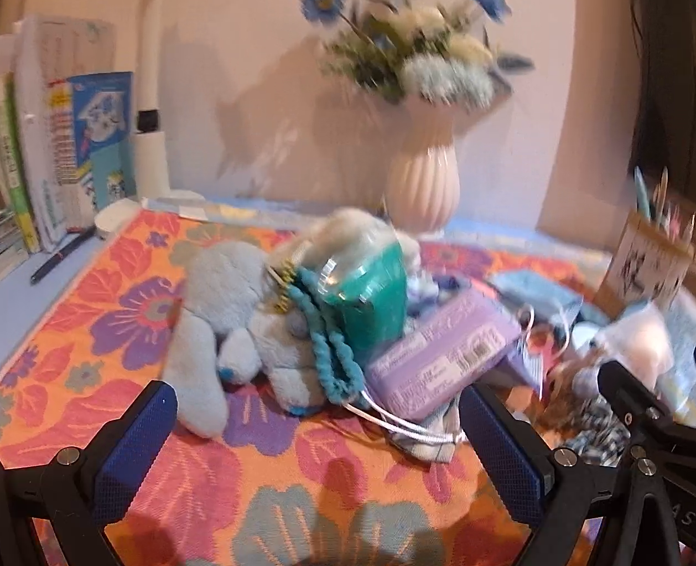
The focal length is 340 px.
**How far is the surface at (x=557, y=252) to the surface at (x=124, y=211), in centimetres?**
Straight line: 61.8 cm.

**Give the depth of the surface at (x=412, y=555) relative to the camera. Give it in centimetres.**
Around 11.5 cm.

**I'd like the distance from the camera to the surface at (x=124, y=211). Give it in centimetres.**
37.6 cm, roughly.

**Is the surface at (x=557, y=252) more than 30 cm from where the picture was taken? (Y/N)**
Y

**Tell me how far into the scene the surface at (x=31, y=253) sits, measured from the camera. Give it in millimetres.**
Depth: 285 mm.

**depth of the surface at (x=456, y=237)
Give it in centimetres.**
42.7 cm.

